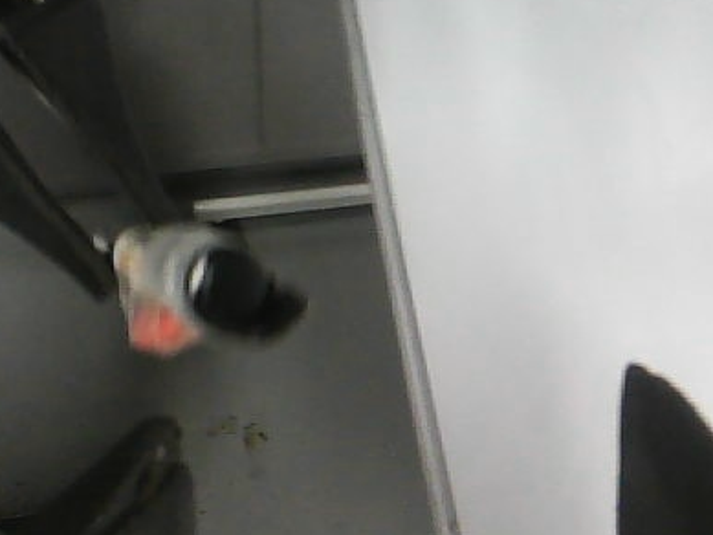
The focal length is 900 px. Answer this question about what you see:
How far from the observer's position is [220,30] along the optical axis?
101.3 cm

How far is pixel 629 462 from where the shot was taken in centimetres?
10.9

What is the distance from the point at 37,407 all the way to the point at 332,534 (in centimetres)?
42.4

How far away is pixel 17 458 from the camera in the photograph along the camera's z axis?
1.197m

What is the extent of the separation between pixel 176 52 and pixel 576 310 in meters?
0.737

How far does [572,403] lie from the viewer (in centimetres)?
43.0

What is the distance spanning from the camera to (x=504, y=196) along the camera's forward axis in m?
0.491

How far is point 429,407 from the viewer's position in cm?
51.1

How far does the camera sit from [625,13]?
0.443 meters

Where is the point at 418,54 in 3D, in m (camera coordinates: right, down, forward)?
(0.040, -0.138, 0.578)

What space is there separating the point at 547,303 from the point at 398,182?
0.155 metres

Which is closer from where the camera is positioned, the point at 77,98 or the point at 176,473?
the point at 176,473

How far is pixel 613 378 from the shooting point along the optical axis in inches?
16.27

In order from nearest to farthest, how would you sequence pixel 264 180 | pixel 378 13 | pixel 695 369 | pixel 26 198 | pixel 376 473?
pixel 26 198 → pixel 695 369 → pixel 378 13 → pixel 376 473 → pixel 264 180

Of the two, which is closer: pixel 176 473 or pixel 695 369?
pixel 176 473

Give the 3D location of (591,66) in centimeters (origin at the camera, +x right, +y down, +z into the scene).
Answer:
(12.1, -10.3, 45.7)

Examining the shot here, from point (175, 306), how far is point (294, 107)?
3.190ft

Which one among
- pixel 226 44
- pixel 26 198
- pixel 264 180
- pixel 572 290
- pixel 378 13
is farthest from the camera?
pixel 264 180

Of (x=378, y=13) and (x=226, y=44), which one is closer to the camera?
(x=378, y=13)

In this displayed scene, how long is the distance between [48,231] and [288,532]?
99.8 cm

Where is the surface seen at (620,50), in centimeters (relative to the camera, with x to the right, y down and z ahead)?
(13.2, -10.8, 44.3)

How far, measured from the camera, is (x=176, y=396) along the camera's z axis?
1.246 meters

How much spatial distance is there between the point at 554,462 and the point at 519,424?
0.097 feet
